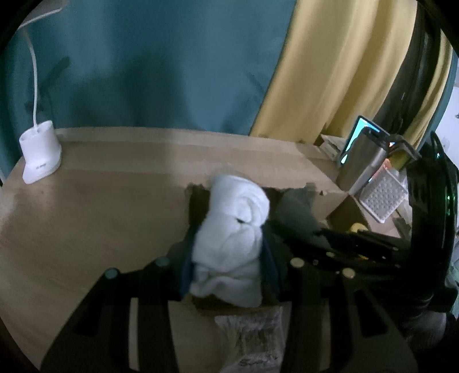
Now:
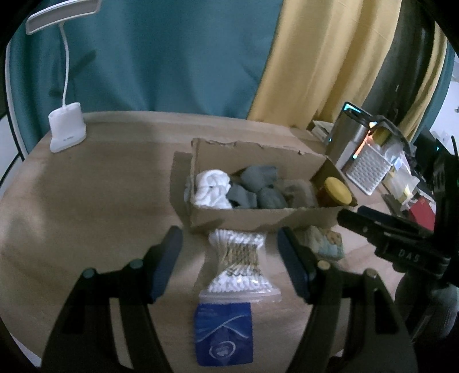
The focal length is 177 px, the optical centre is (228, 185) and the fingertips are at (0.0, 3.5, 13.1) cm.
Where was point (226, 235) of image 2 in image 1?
[236, 322]
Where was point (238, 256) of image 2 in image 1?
[252, 344]
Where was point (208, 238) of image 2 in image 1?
[216, 320]
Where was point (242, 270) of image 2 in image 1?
[257, 358]
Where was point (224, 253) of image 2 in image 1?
[235, 342]
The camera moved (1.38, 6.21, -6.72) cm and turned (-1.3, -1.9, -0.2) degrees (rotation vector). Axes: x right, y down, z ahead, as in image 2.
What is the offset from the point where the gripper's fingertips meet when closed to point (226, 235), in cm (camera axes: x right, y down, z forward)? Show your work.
Match in image 1: (236, 322)
Lens distortion: too large to triangulate
Estimated depth ≈ 19.4 cm
Right of the camera = (x − centre x) × depth / focal length = (226 − 228) × 19.4 / 177 = -0.2 cm
Down from the camera = (y − centre y) × depth / focal length = (235 − 185) × 19.4 / 177 = 5.5 cm
Offset = (right, down, depth) − fingertips = (-0.2, 5.5, 19.4) − (0.0, 3.5, 13.1) = (-0.2, 2.0, 6.3) cm
Between the fingers? no
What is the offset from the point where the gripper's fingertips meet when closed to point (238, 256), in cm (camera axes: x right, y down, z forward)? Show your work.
Match in image 1: (252, 344)
Lens distortion: too large to triangulate
Estimated depth ≈ 17.6 cm
Right of the camera ≈ 1.1 cm
Down from the camera ≈ 7.5 cm
Offset = (right, down, depth) − fingertips = (1.1, 7.5, 17.6) − (0.0, 3.5, 13.1) = (1.1, 4.0, 4.5) cm
Between the fingers? no
